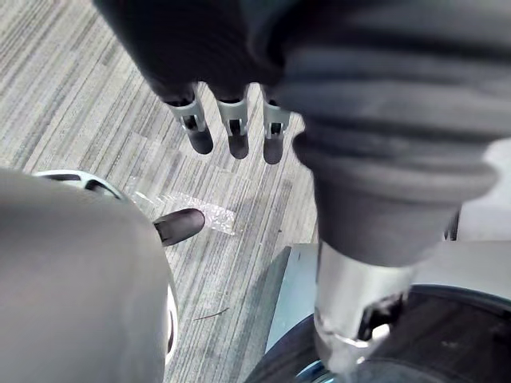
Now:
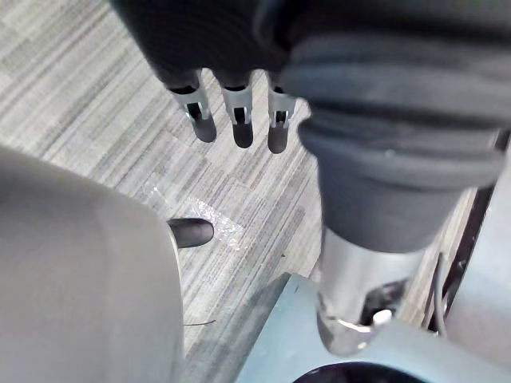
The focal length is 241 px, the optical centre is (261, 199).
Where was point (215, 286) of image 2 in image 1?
[220, 274]
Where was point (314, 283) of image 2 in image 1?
[314, 248]
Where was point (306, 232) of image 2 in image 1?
[298, 204]
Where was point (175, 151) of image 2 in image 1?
[147, 151]
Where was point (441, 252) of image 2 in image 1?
hidden
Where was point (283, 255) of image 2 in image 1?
[279, 231]
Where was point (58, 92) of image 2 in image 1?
[16, 117]
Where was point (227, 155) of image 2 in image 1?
hidden
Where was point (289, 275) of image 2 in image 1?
[290, 248]
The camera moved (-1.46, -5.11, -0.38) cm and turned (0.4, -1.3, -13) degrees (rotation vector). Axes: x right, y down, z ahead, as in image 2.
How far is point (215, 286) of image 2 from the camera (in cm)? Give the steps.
In image 1: (220, 274)
Lens distortion: small
Without the rotation = (220, 274) rotated by (-0.4, 1.3, 13) degrees = (210, 265)
Parallax in y = 265 − 286 = -21 px
Pixels from centre = 265 − 199 = 66 px
Depth = (focal length × move down − pixels from centre × move ahead) ÷ parallax = (241 × (-5.11) − 66 × (-0.38)) ÷ (-21) = (-1231.51 − (-25.08)) ÷ (-21) = -1206.43 ÷ (-21) = 57.4 cm
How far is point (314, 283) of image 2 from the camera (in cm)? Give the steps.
In image 1: (314, 248)
Lens distortion: small
Without the rotation = (314, 248) rotated by (-0.4, 1.3, 13) degrees = (307, 261)
Parallax in y = 261 − 283 = -22 px
Pixels from centre = 261 − 199 = 62 px
Depth = (focal length × move down − pixels from centre × move ahead) ÷ parallax = (241 × (-5.11) − 62 × (-0.38)) ÷ (-22) = (-1231.51 − (-23.56)) ÷ (-22) = -1207.95 ÷ (-22) = 54.9 cm
